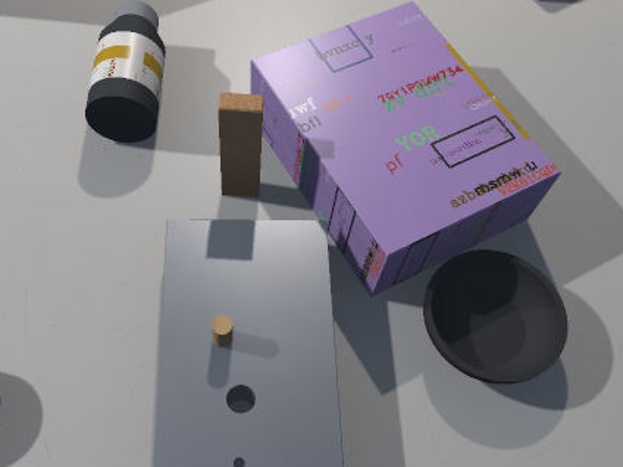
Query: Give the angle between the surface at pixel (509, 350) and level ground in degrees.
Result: approx. 1 degree
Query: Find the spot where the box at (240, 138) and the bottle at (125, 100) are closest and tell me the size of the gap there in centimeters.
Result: approx. 5.0 centimetres
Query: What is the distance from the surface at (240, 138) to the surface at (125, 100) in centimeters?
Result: approx. 8.3 centimetres
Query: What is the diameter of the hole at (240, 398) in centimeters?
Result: approx. 1.5 centimetres
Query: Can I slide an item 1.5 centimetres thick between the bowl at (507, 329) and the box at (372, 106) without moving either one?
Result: nope
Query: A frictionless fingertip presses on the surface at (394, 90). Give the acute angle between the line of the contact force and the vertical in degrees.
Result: approx. 0 degrees
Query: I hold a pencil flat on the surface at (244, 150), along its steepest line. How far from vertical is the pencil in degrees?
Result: approx. 0 degrees
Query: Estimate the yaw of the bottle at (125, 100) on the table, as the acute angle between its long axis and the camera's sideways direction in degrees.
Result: approx. 90 degrees
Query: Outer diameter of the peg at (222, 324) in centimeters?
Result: approx. 1.1 centimetres
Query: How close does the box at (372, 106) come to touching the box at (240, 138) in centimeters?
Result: approx. 2.0 centimetres
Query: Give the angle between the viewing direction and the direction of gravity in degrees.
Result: approx. 31 degrees
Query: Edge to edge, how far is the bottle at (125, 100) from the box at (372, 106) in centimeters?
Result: approx. 5.8 centimetres
